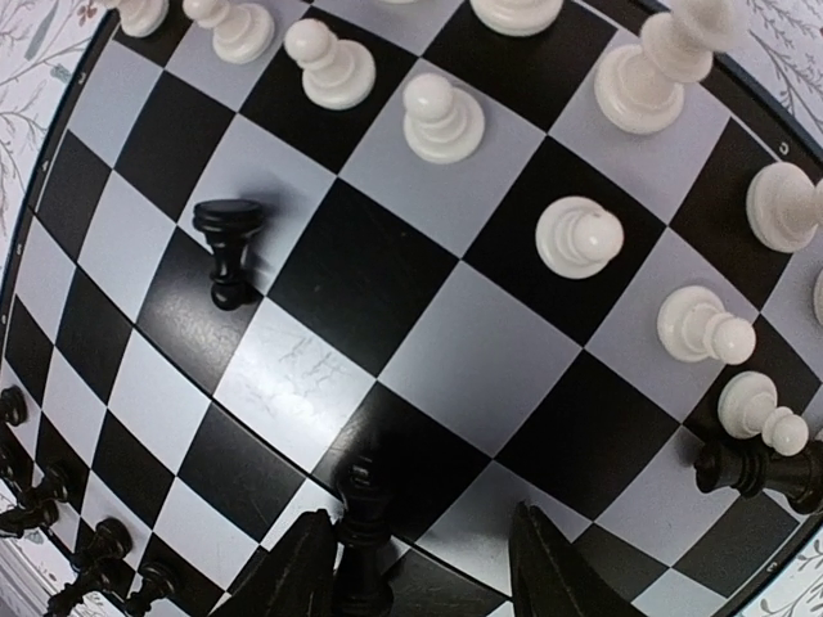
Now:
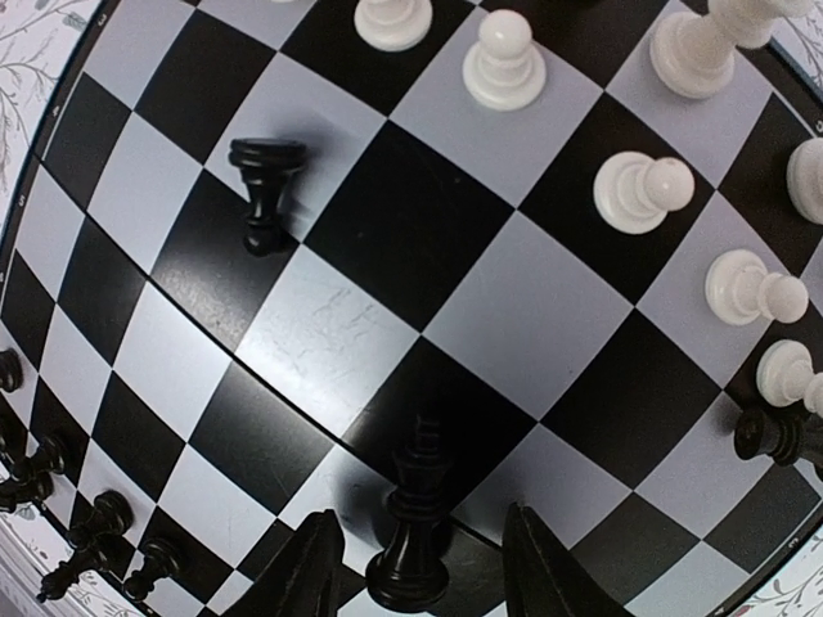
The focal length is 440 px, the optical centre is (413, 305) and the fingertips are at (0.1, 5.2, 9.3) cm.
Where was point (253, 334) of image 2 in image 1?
[228, 379]
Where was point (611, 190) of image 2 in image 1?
[551, 238]
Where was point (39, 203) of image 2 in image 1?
[34, 252]
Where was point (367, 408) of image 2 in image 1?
[332, 446]
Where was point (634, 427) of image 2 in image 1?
[590, 462]
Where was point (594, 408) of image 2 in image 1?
[547, 445]
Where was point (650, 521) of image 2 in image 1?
[614, 550]
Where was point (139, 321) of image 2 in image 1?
[128, 365]
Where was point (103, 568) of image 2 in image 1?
[106, 590]
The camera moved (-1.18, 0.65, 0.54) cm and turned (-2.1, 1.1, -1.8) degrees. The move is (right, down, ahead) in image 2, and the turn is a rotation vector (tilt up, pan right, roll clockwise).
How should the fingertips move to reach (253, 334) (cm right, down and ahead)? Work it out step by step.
In image 1: (228, 379)
Lens distortion: too large to triangulate
Depth by eye ≈ 9.5 cm
Right of the camera ≈ -3.6 cm
Down from the camera ≈ 0.7 cm
Offset = (right, down, depth) − fingertips = (-3.6, 0.7, 9.5) − (0.1, 5.2, 9.3) = (-3.7, -4.5, 0.2) cm
Would the fingertips close on that exact spot? no
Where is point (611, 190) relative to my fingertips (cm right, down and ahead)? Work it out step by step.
In image 1: (551, 238)
Lens distortion: too large to triangulate
Depth by eye ≈ 7.3 cm
Right of the camera ≈ 3.6 cm
Down from the camera ≈ -2.1 cm
Offset = (right, down, depth) − fingertips = (3.6, -2.1, 7.3) − (0.1, 5.2, 9.3) = (3.5, -7.3, -2.0) cm
Would the fingertips close on that exact spot? no
